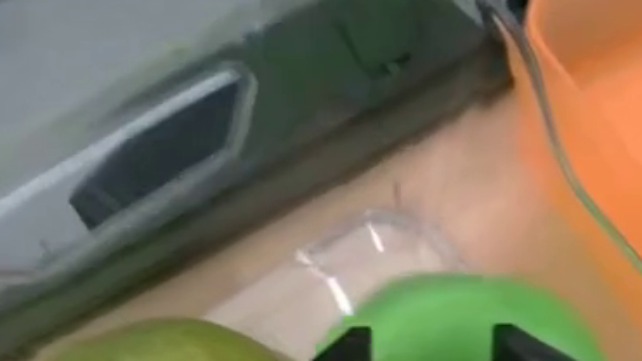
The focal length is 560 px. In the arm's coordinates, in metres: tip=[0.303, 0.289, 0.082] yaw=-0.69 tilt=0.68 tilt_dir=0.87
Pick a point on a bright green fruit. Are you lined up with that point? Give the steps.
Bright green fruit: at (422, 318)
Where the gripper would land if lowered straight down: (425, 347)
Error right in the picture ≈ 0.000 m
Error up in the picture ≈ 0.006 m
Picture right, in the arm's axes = (cos(yaw), sin(yaw)) = (cos(-0.69), sin(-0.69)) = (0.771, -0.637)
Picture up, in the arm's axes = (-sin(yaw), cos(yaw)) = (0.637, 0.771)
Move = error right × picture right + error up × picture up = 0.000 × (0.771, -0.637) + 0.006 × (0.637, 0.771) = (0.004, 0.005) m
New position = tip + move = (0.303, 0.289) + (0.004, 0.005) = (0.307, 0.294) m
Distance to move = √(0.004² + 0.005²) = 0.006 m
Lined up (within 0.02 m)? 0.006 < 0.02, so yes
